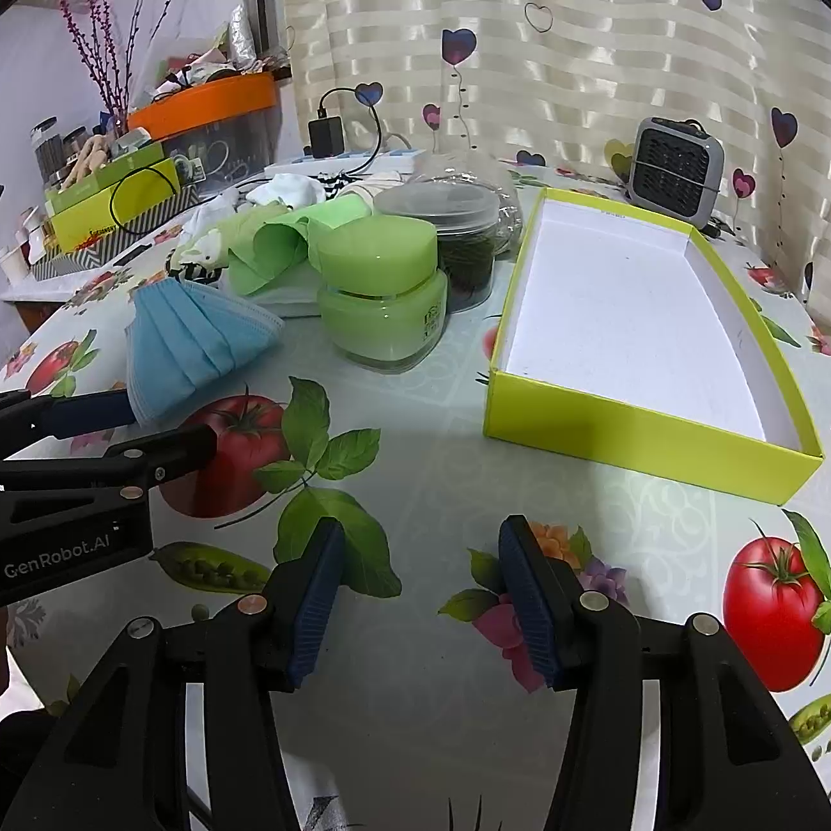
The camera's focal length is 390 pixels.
The scene depth at the small grey heater is 12 inches.
The scene depth at the yellow box located at (603, 266) is 10 inches.
The scene depth at the green jar located at (383, 293) is 6 inches.
The estimated width of the green jar located at (383, 293) is 2 inches.
